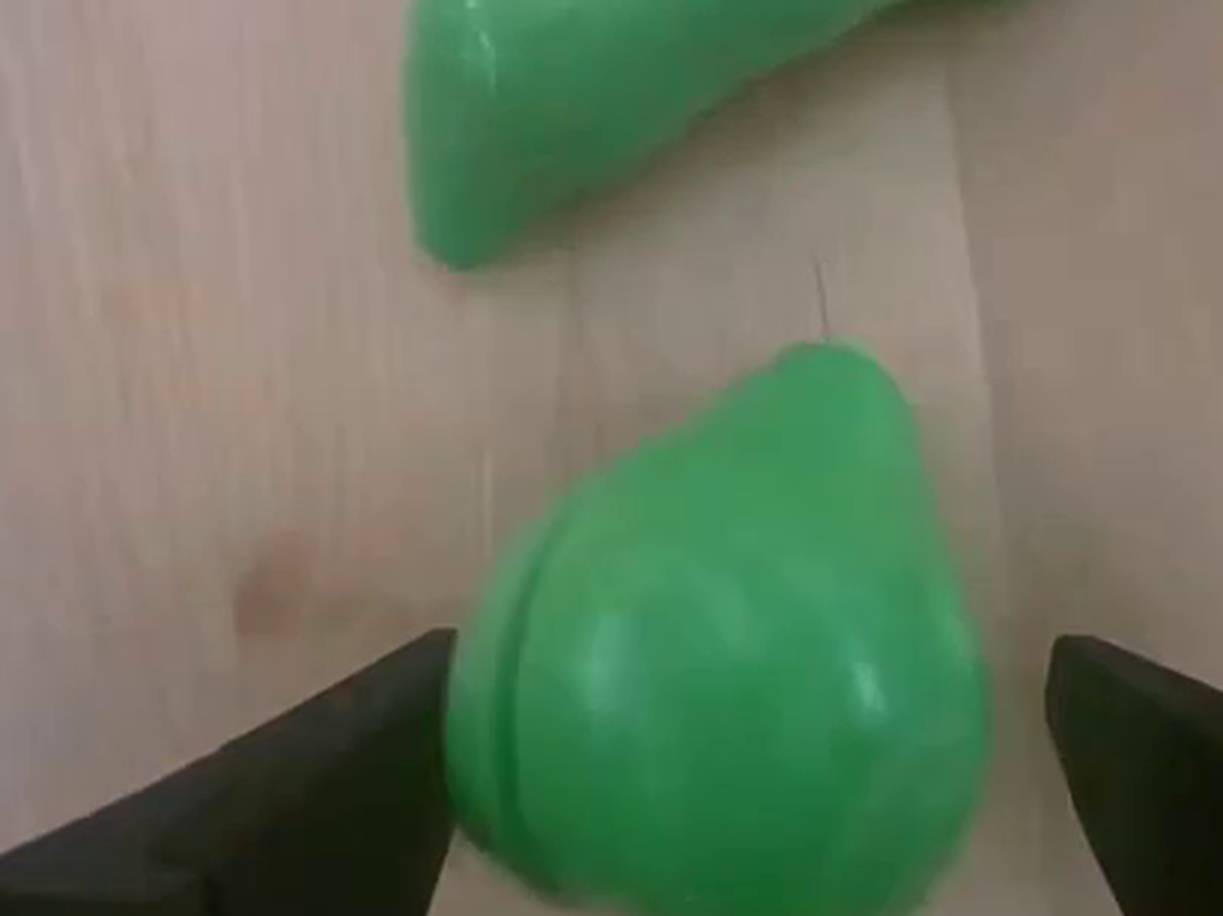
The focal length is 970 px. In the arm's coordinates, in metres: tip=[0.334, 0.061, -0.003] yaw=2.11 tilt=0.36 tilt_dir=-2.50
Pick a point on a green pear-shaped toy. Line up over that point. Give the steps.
Green pear-shaped toy: at (723, 705)
Going straight down, the gripper lands at: (774, 689)
Offset right in the picture: about -0.005 m
Offset up in the picture: about 0.004 m
Picture right, in the arm's axes = (cos(yaw), sin(yaw)) = (cos(2.11), sin(2.11)) = (-0.513, 0.858)
Picture up, in the arm's axes = (-sin(yaw), cos(yaw)) = (-0.858, -0.513)
Move = offset right * picture right + offset up * picture up = -0.005 * (-0.513, 0.858) + 0.004 * (-0.858, -0.513) = (-0.001, -0.006) m
Target = tip + move = (0.334, 0.061) + (-0.001, -0.006) = (0.333, 0.055) m
Distance to move = sqrt((-0.001)^2 + (-0.006)^2) = 0.006 m
Lined up before moving (within 0.02 m)? 0.006 < 0.02, so yes
